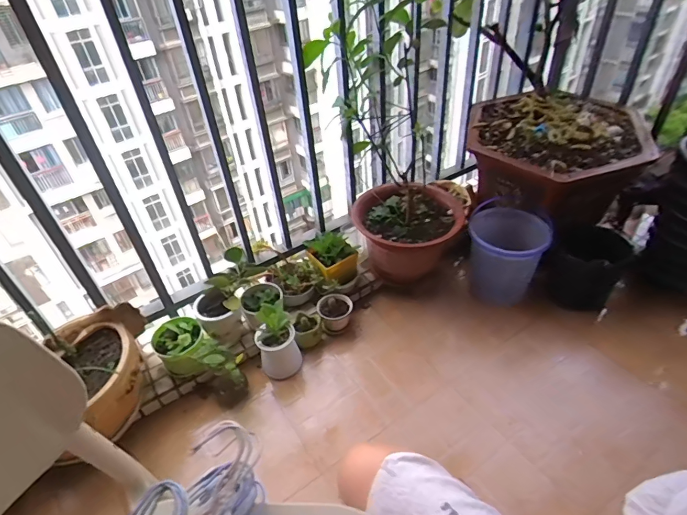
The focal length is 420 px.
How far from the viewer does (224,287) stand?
108.4cm

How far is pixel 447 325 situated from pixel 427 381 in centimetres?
19.3

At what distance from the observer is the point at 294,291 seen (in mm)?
1190

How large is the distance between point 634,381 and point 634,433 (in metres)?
0.117

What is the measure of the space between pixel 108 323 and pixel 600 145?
1.296m

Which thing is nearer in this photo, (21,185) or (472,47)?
(21,185)

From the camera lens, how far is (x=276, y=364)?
42.48 inches

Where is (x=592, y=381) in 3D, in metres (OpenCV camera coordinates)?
(0.586, 0.293, 0.980)

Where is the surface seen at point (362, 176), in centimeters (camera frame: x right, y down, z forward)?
(5.5, -23.7, 122.1)

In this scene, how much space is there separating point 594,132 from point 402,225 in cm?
56.6

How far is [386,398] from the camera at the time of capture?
1.031 meters

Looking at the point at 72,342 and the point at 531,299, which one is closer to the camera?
the point at 72,342

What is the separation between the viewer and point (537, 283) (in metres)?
1.374

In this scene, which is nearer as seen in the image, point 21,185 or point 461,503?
point 461,503

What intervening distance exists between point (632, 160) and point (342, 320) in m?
0.833

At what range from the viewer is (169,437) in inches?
39.61

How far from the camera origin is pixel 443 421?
0.980m

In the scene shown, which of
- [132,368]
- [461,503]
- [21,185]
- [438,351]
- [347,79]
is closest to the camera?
[461,503]

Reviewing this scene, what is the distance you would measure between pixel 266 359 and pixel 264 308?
143mm

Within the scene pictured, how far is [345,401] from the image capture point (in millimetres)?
1052

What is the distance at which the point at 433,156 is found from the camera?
1366mm

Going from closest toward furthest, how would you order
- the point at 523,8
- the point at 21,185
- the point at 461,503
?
1. the point at 461,503
2. the point at 21,185
3. the point at 523,8

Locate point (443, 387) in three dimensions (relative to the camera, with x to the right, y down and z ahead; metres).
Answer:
(0.252, 0.326, 1.046)
